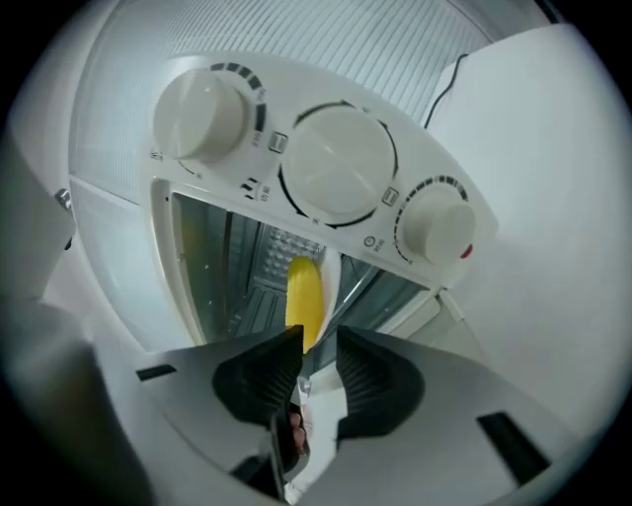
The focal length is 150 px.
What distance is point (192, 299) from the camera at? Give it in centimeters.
That's 14.2 cm.

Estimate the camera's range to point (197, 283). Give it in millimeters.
147 mm, roughly.

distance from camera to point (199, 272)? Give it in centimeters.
The camera is 14.7 cm from point (199, 272).

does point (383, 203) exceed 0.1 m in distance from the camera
no

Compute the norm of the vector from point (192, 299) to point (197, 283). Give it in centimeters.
Roughly 2.2 cm.

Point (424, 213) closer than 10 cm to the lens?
yes

